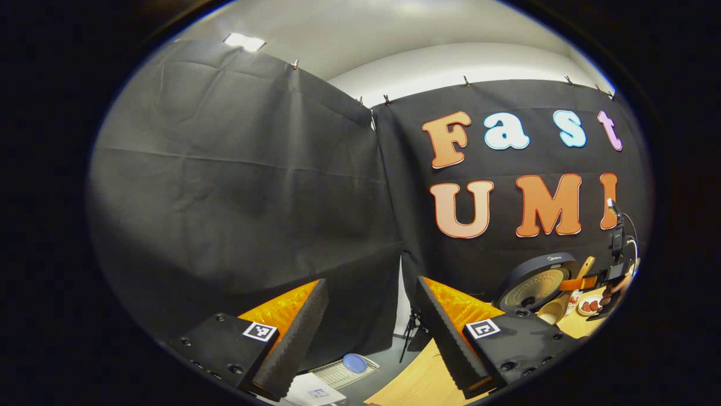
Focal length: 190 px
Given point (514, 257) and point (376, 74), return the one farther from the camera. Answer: point (376, 74)
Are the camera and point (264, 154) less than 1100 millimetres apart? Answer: yes
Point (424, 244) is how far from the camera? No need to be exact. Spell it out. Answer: one thousand forty-eight millimetres
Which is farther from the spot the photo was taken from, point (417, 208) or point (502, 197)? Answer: point (417, 208)
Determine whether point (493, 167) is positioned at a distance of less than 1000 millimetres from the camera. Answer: yes
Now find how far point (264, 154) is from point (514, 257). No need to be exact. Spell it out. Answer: one thousand one hundred thirty-three millimetres
